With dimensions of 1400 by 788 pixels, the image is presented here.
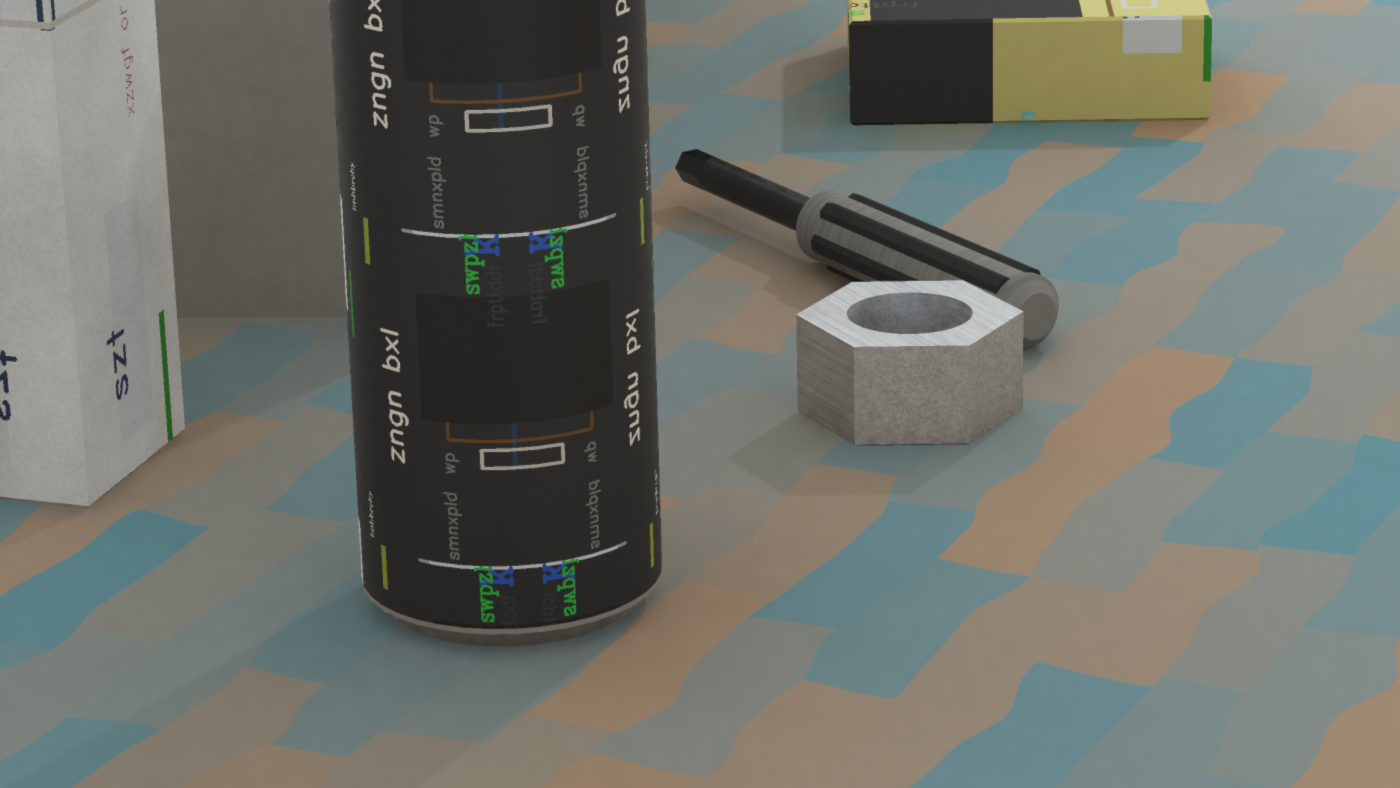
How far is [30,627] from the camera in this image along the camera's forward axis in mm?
728

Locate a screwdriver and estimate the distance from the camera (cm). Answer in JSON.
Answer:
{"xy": [878, 240], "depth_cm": 87.6}

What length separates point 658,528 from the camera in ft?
2.39

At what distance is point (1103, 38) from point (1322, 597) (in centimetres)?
29.3

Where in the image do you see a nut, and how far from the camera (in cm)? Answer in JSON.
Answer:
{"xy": [910, 362], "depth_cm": 79.5}

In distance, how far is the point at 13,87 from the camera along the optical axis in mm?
754

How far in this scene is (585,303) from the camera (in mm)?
695

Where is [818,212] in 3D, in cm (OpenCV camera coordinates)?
(2.6, -3.9, 89.4)

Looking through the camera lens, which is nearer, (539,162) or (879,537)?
(539,162)

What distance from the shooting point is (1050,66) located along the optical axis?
3.268ft

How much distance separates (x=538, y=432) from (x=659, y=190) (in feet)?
0.87

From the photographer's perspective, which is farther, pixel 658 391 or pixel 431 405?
pixel 658 391

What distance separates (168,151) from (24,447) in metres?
0.11

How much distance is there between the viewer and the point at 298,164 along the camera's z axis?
2.851 feet

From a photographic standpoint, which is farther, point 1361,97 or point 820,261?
point 1361,97

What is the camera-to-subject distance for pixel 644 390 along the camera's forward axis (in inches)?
28.06

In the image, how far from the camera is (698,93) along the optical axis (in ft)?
3.39

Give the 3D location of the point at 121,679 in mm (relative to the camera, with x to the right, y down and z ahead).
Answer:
(-98, 49, 706)

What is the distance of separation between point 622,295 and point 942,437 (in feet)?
0.39
